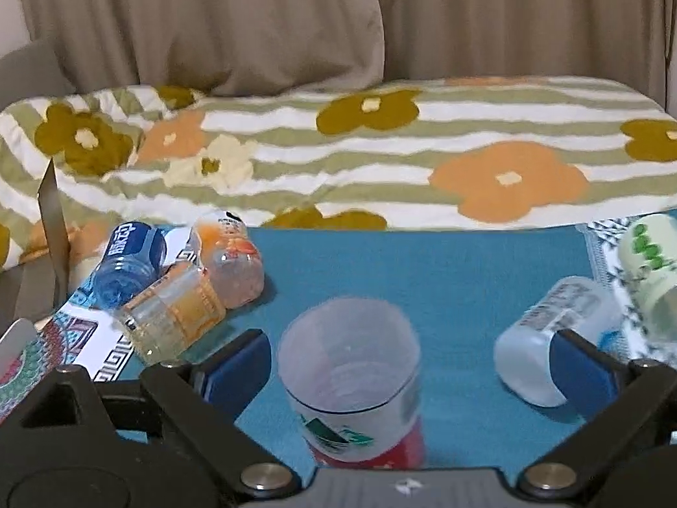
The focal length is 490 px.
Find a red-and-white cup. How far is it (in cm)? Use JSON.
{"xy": [347, 356], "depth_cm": 19.3}
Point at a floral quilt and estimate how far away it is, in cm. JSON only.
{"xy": [527, 151], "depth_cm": 97.0}
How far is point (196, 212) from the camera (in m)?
0.919
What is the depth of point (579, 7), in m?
1.349
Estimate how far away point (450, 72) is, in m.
1.499
